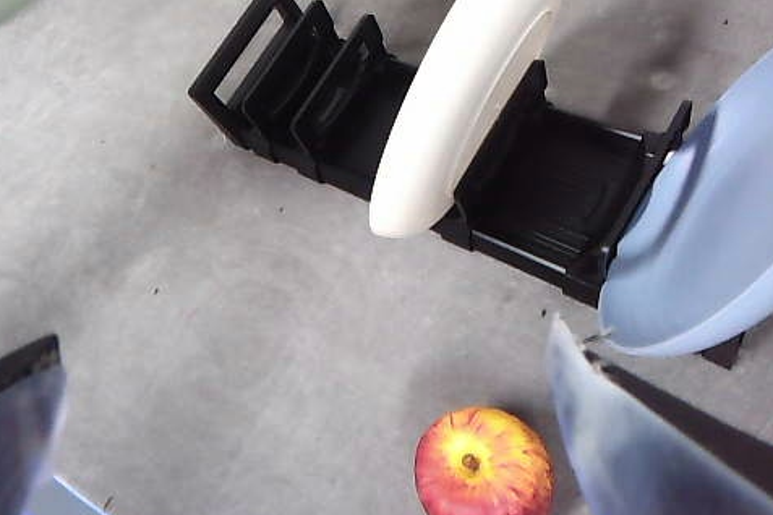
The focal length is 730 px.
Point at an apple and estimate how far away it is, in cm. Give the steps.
Position in the image: (482, 478)
Edge pixels: (415, 476), (553, 476)
Size in pixels = 553 − 415 = 138 px
Actual size ≈ 7.1 cm
Distance from the camera = focal length × actual size ÷ size in pixels = 730 × 7.1 ÷ 138 = 37.6 cm
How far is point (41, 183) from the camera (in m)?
0.69
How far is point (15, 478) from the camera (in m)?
0.11
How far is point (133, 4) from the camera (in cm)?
76.3
